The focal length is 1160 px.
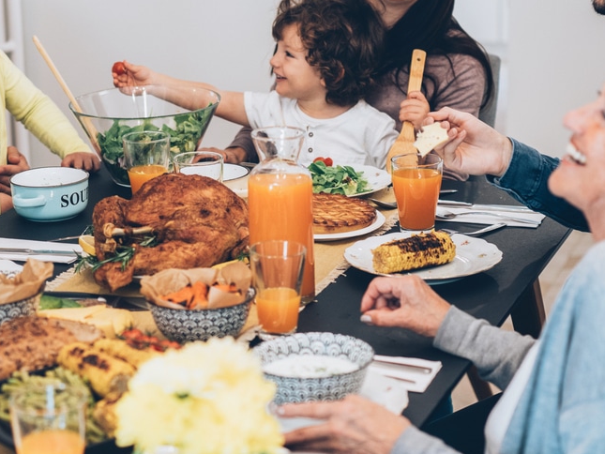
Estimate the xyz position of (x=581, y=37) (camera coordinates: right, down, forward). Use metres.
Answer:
(1.17, -0.80, 4.98)

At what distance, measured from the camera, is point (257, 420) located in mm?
952

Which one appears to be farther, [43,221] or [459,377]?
[43,221]

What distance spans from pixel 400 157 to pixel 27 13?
97.7 inches

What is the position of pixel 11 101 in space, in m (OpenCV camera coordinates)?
(-0.74, -0.32, 2.92)

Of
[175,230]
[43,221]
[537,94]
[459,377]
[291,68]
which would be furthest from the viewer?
[537,94]

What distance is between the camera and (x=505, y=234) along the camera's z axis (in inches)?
84.5

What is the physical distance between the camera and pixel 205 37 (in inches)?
161

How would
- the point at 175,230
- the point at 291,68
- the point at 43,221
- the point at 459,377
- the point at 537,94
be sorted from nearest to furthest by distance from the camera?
1. the point at 459,377
2. the point at 175,230
3. the point at 43,221
4. the point at 291,68
5. the point at 537,94

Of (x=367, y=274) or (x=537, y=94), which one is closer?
(x=367, y=274)

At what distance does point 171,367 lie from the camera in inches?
37.8

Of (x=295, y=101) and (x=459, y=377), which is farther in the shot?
(x=295, y=101)

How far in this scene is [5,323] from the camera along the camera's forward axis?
1521 mm

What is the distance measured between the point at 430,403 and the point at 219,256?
51cm

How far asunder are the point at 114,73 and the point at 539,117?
2.92 m

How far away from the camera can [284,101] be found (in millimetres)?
2906

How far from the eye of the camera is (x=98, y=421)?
1300mm

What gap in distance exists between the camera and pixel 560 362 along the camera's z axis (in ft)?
4.03

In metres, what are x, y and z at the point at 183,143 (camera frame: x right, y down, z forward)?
(-0.24, -0.16, 2.30)

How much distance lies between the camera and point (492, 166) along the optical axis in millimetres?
2259

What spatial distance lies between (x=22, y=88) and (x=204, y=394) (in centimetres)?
213

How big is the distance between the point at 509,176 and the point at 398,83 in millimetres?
735

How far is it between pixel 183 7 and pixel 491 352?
107 inches
